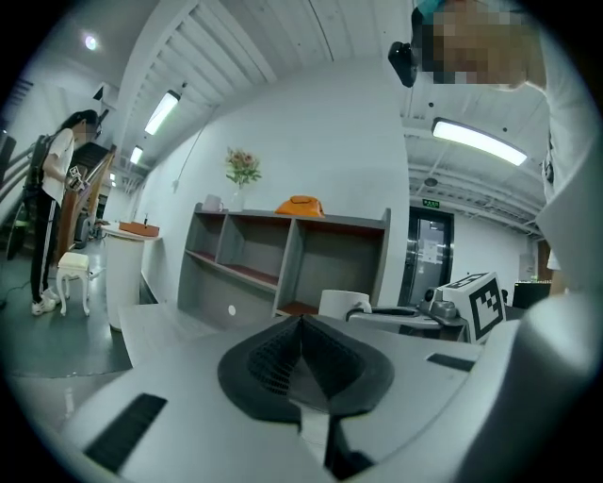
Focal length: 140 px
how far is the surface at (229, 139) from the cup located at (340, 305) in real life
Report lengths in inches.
53.1
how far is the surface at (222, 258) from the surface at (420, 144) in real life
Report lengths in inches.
100.4
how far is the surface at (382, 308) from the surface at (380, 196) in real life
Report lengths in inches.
16.1
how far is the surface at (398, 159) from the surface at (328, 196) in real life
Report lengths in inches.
12.7
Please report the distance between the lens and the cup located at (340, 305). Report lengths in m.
0.190
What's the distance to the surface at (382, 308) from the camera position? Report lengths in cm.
18.5
